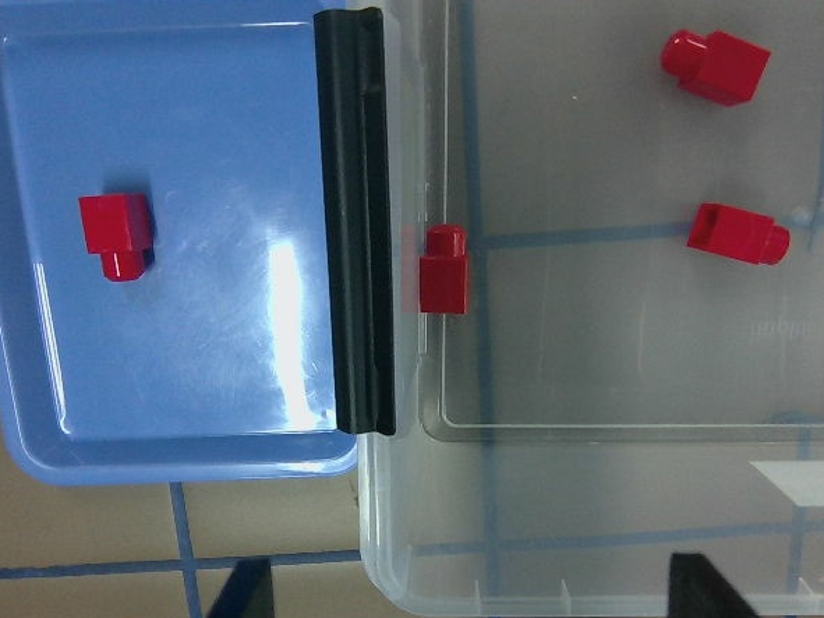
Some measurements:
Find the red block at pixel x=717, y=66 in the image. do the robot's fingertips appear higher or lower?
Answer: The robot's fingertips are lower in the image.
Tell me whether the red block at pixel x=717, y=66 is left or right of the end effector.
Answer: Right, as far as I can tell.
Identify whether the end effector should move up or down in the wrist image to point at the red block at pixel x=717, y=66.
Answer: Should be up.
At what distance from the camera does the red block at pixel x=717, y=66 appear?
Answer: Approximately 15.6 inches.
